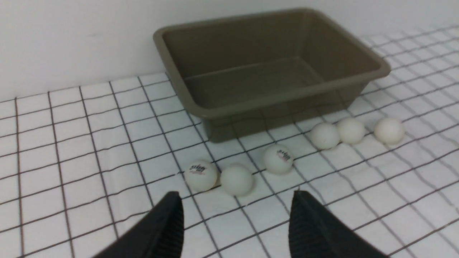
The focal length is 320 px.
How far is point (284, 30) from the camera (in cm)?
58.2
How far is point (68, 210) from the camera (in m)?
0.377
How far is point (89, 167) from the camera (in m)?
0.422
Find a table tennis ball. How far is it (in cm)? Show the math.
Location: (236, 177)
Endpoints: (229, 167), (245, 195)
Size in the image = sqrt((245 - 229)**2 + (195 - 167)**2) = 32 px
Physical size ~ 3.9 cm
Distance from the camera = focal length * physical size / size in the image = 320 * 3.9 / 32 = 39.0 cm
